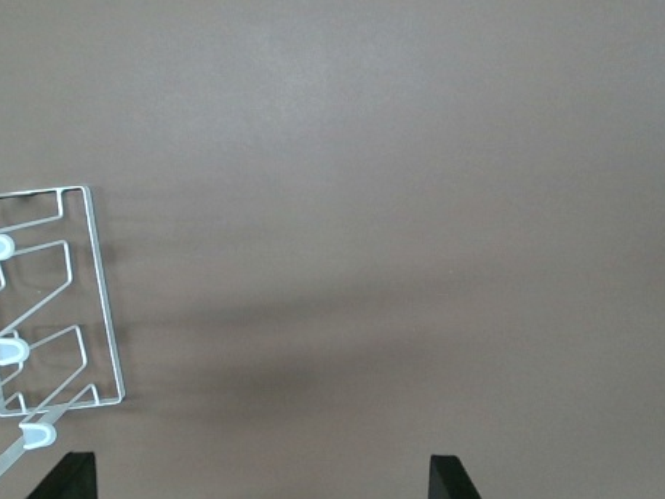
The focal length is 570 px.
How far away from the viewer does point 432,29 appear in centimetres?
53.4

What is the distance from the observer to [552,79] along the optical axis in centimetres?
54.7

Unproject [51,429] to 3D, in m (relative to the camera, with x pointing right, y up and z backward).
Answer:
(-0.217, -0.139, -0.421)

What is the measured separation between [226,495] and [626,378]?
0.441m

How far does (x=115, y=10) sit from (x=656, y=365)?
0.646 m

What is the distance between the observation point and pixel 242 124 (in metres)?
0.539

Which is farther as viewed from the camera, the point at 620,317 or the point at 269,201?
the point at 620,317

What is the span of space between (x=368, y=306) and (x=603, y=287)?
23.8 centimetres

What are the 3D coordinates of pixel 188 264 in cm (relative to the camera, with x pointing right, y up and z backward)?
(-14.5, -1.5, -55.8)

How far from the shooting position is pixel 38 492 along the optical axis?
4.85 inches

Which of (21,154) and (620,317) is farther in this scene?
(620,317)

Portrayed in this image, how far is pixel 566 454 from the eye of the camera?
2.009 feet

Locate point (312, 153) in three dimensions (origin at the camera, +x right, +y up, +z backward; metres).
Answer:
(-0.021, 0.093, -0.547)

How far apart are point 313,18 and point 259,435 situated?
422 mm

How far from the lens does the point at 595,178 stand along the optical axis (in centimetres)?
56.5

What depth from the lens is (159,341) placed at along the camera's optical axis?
569 mm

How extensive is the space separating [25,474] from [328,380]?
1.133ft

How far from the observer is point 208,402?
0.582 meters

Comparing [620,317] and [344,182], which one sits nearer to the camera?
[344,182]

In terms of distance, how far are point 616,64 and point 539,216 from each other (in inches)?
6.23

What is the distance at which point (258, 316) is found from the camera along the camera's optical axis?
57.0cm
